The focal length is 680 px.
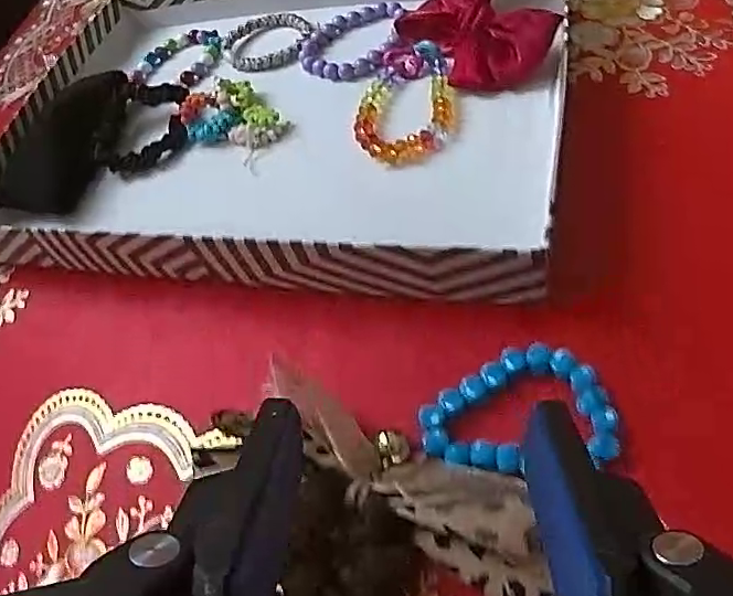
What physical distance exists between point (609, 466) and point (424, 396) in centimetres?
7.3

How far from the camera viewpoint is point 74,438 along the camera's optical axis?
28.2cm

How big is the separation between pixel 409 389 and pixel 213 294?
10.6 cm

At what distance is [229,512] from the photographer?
9.0cm

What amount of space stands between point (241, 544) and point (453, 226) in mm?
226

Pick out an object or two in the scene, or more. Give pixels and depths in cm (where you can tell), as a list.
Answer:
- blue bead bracelet (474, 382)
- leopard-print bow (463, 514): 20.4 cm
- striped tray (264, 266): 28.1 cm

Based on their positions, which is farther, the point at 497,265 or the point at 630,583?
the point at 497,265

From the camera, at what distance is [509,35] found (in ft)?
1.075

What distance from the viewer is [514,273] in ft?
0.796

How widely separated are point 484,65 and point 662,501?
0.751 ft

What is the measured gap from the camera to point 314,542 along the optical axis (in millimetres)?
214

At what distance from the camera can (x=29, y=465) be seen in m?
0.280

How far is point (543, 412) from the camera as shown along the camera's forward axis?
0.379 ft

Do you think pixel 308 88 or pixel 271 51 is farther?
pixel 271 51

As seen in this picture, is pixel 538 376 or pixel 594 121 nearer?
pixel 538 376

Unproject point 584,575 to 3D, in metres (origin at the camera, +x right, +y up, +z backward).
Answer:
(0.027, -0.035, -0.078)

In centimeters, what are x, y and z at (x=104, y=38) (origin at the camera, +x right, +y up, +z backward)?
(-19.4, 18.6, -44.5)

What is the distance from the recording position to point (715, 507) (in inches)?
7.87
